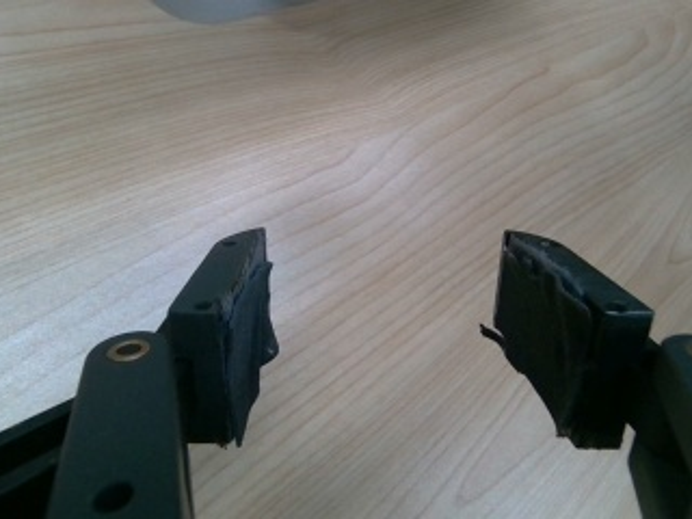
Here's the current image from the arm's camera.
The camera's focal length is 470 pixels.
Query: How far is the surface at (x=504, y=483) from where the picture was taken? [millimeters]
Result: About 169mm
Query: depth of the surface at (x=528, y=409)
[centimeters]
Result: About 18.5cm
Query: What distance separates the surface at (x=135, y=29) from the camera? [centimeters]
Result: About 17.8cm
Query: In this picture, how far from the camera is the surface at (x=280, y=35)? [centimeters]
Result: About 20.6cm
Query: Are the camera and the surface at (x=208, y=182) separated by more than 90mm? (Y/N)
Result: Y
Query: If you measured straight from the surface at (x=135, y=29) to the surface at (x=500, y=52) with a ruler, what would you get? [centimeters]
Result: About 19.3cm
